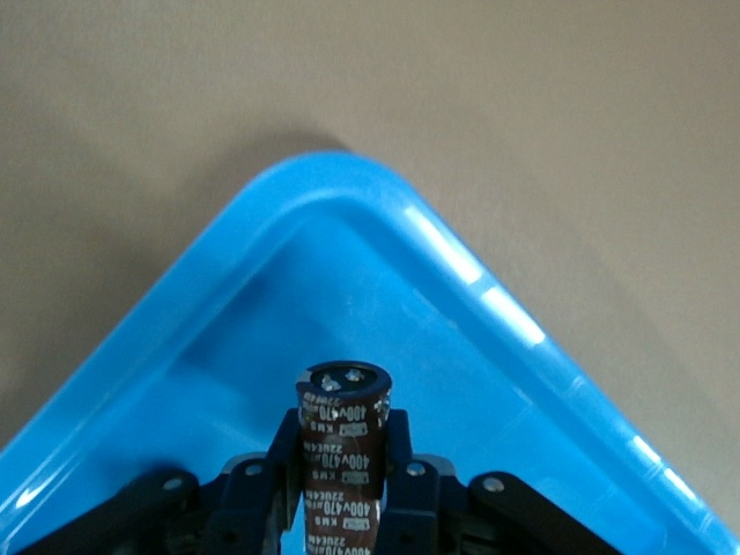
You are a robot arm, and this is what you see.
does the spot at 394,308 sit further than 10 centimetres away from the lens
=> Yes.
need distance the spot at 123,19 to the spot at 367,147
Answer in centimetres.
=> 8.6 centimetres.
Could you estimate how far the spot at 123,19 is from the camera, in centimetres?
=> 13.8 centimetres.
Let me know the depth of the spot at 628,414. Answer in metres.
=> 0.227 metres.
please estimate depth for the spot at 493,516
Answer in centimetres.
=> 10.2 centimetres.
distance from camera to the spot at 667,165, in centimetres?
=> 18.8 centimetres.
